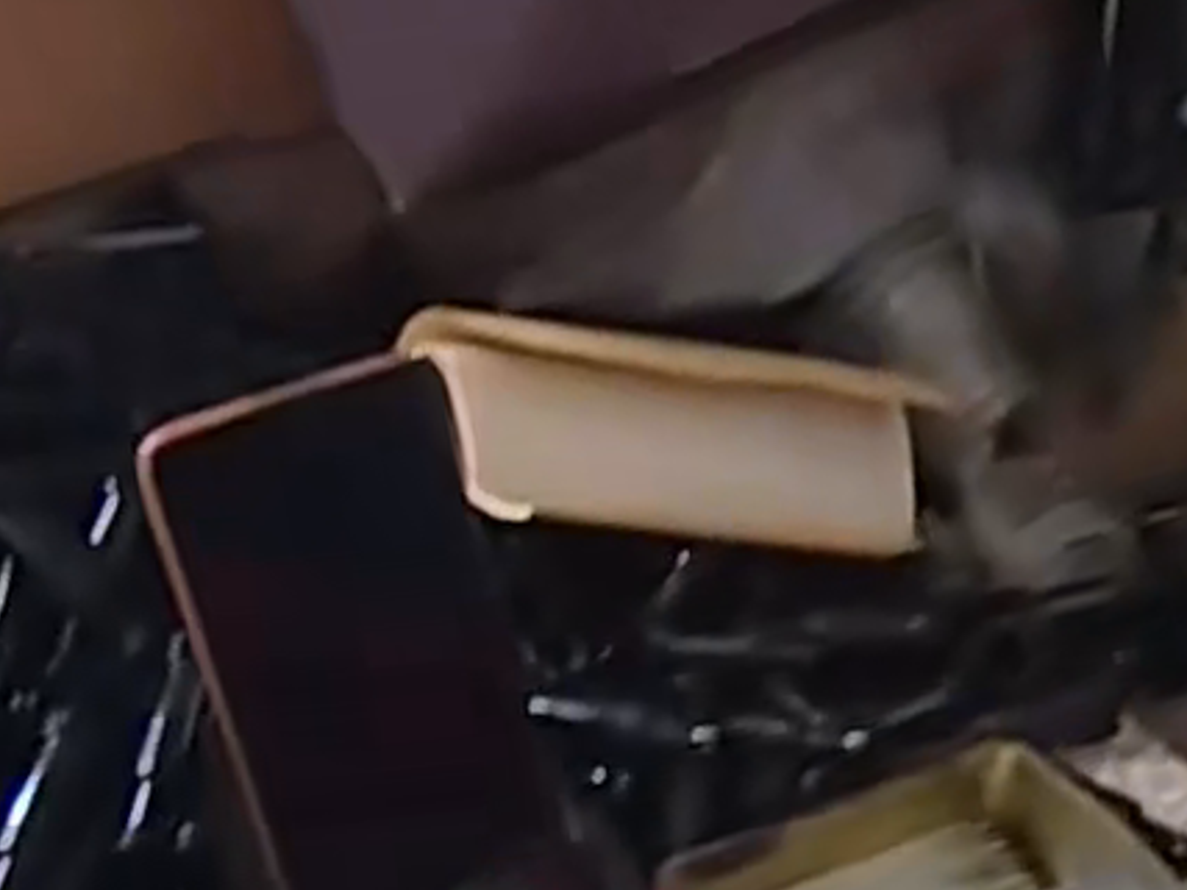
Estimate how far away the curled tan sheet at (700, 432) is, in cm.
64.5
